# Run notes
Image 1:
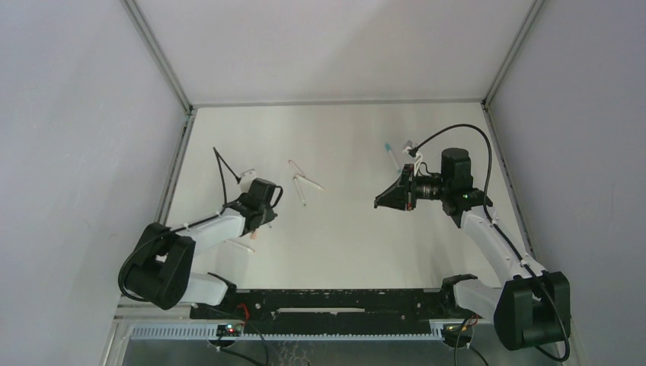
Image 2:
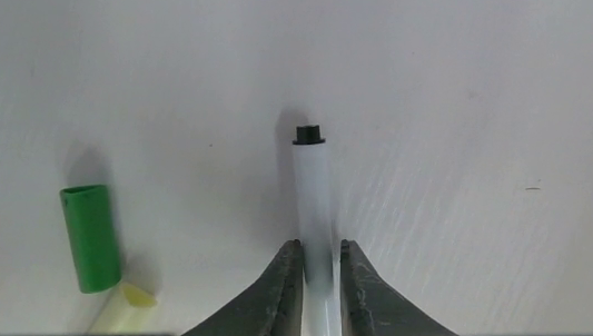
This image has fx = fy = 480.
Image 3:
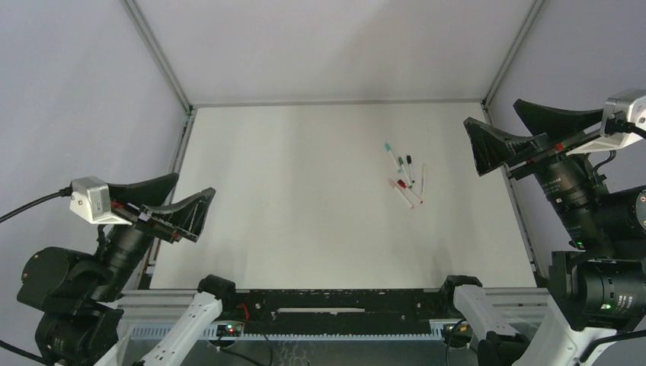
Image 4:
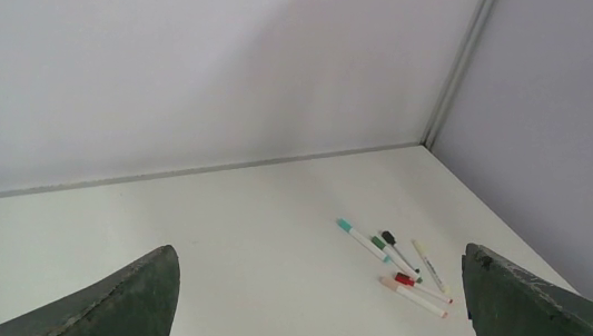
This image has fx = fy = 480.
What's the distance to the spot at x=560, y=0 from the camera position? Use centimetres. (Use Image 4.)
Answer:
91.7 centimeters.
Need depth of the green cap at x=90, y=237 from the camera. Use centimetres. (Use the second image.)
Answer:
13.9 centimeters.
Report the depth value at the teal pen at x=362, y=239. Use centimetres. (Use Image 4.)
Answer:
87.7 centimeters.
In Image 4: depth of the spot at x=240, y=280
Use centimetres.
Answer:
75.0 centimeters.
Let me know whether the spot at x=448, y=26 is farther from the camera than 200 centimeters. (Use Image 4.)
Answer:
No.
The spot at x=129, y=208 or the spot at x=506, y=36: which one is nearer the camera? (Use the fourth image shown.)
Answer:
The spot at x=129, y=208.
